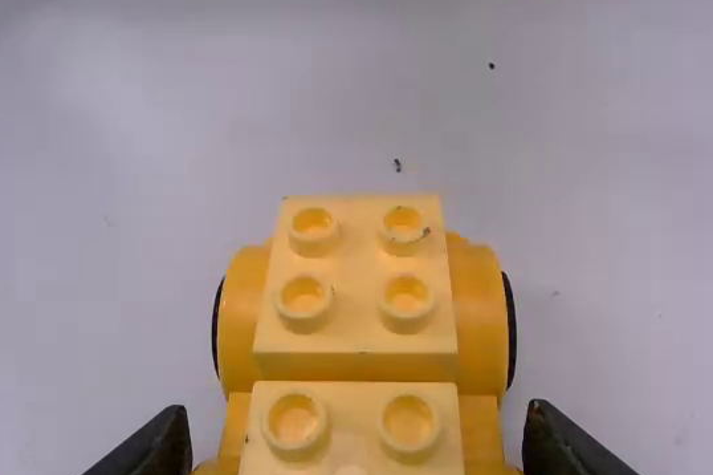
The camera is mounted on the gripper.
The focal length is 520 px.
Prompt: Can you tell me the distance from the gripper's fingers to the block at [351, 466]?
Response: approximately 23 mm

